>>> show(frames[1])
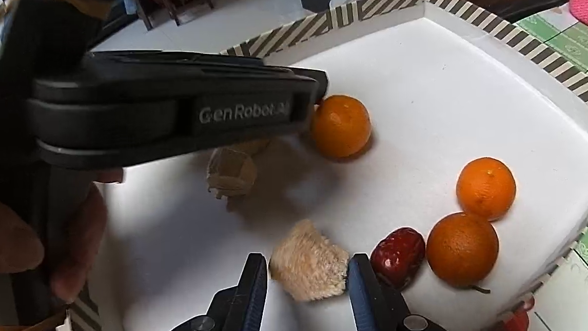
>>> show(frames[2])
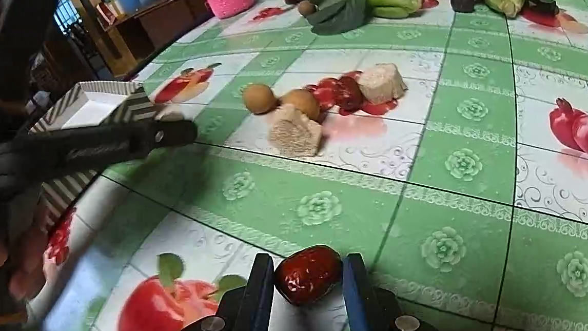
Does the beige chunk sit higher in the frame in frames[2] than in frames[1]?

yes

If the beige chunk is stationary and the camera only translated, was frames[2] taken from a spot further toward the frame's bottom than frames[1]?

yes

